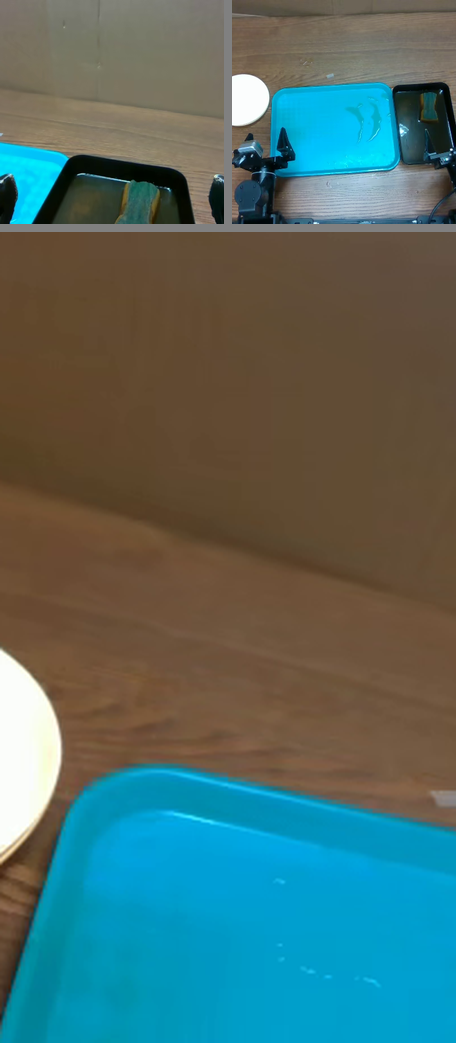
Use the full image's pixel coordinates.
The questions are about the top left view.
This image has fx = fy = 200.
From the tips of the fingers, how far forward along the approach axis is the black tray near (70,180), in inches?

7.1 in

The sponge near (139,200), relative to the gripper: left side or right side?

right

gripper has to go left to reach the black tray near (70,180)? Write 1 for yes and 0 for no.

1

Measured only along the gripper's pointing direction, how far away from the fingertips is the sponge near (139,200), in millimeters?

126 mm

